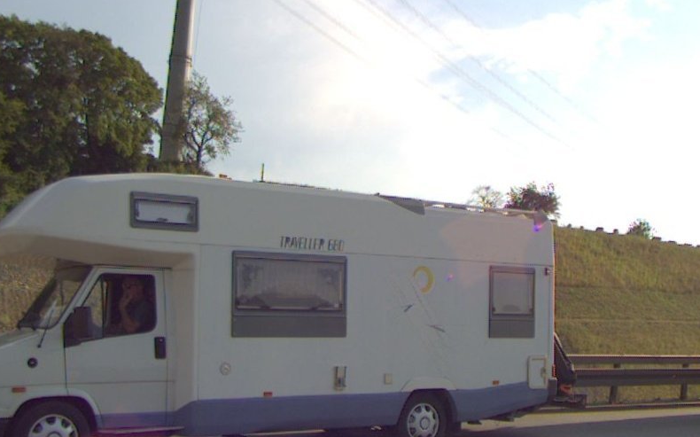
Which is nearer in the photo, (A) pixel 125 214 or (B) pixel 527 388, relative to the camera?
(A) pixel 125 214

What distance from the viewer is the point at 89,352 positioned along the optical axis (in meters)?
8.00

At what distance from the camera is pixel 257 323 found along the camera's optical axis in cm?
870

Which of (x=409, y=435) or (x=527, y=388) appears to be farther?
(x=527, y=388)

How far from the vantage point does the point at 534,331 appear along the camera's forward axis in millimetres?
10698

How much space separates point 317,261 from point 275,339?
0.93 metres

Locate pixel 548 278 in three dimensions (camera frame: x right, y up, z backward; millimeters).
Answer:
(2472, -735, -10903)

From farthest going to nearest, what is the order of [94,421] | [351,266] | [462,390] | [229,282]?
[462,390], [351,266], [229,282], [94,421]

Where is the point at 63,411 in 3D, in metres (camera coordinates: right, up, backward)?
(-2.61, -1.69, -7.79)

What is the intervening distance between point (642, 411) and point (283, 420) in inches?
288

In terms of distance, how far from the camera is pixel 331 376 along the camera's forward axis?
912 centimetres

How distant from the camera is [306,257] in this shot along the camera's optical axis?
9147mm

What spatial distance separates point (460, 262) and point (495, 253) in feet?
1.78

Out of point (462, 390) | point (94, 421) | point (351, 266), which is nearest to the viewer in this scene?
point (94, 421)

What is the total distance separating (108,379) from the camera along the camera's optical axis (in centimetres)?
807

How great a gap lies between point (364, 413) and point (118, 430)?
264cm

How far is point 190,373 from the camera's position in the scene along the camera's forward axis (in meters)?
8.34

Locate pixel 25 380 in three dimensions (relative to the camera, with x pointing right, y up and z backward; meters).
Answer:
(-2.90, -1.39, -7.68)

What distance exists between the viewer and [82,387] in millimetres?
7943

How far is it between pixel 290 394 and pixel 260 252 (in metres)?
1.44

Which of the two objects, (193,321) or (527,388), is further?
(527,388)

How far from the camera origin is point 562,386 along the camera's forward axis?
11248mm

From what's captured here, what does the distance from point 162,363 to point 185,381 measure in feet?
0.97
